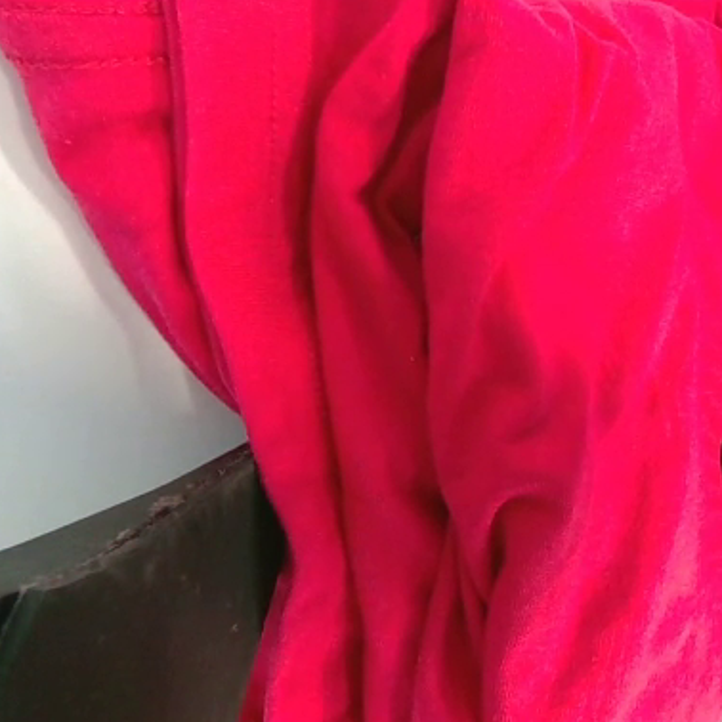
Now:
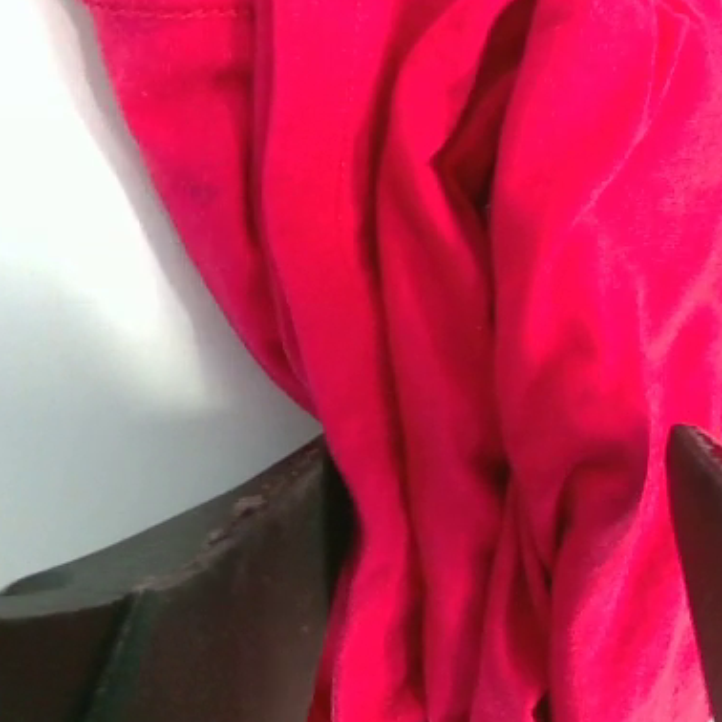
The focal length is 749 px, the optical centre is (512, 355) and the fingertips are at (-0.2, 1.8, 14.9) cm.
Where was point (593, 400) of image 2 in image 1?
[528, 432]
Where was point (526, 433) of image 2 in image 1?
[458, 465]
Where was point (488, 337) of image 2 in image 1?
[422, 367]
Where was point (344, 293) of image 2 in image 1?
[277, 325]
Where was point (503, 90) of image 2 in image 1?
[429, 123]
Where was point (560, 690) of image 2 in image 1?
out of view
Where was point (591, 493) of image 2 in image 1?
[522, 529]
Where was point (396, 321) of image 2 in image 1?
[330, 352]
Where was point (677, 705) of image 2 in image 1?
out of view
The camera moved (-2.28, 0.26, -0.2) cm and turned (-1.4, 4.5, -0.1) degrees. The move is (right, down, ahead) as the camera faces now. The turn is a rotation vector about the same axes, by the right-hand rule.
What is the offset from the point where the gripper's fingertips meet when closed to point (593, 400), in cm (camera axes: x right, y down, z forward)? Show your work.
In image 1: (528, 432)
Lens distortion: small
Corrected for the turn = (528, 432) rotated by (1.4, -4.5, 0.1) degrees = (469, 414)
Disparity in x = 469 − 593 = -124 px
Pixels from centre = 469 − 512 = -43 px
Depth = (focal length × move right − pixels from centre × move ahead) / disparity = (749 × (-2.28) − (-43) × (-0.2)) / (-124) = (-1707.72 − 8.6) / (-124) = -1716.32 / (-124) = 13.8 cm
Right of the camera = (x − centre x) × depth / focal length = (593 − 512) × 13.8 / 749 = 1.5 cm
Down from the camera = (y − centre y) × depth / focal length = (400 − 355) × 13.8 / 749 = 0.8 cm
Offset = (right, down, depth) − fingertips = (1.5, 0.8, 13.8) − (-0.2, 1.8, 14.9) = (1.7, -1.0, -1.1) cm
Would the fingertips close on that exact spot? maybe
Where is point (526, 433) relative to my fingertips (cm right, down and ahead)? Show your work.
In image 1: (458, 465)
Lens distortion: small
Corrected for the turn = (458, 465) rotated by (1.4, -4.5, 0.1) degrees = (399, 447)
Disparity in x = 399 − 526 = -127 px
Pixels from centre = 399 − 512 = -113 px
Depth = (focal length × move right − pixels from centre × move ahead) / disparity = (749 × (-2.28) − (-113) × (-0.2)) / (-127) = (-1707.72 − 22.6) / (-127) = -1730.32 / (-127) = 13.6 cm
Right of the camera = (x − centre x) × depth / focal length = (526 − 512) × 13.6 / 749 = 0.3 cm
Down from the camera = (y − centre y) × depth / focal length = (433 − 355) × 13.6 / 749 = 1.4 cm
Offset = (right, down, depth) − fingertips = (0.3, 1.4, 13.6) − (-0.2, 1.8, 14.9) = (0.5, -0.4, -1.3) cm
Would the fingertips close on that exact spot? maybe
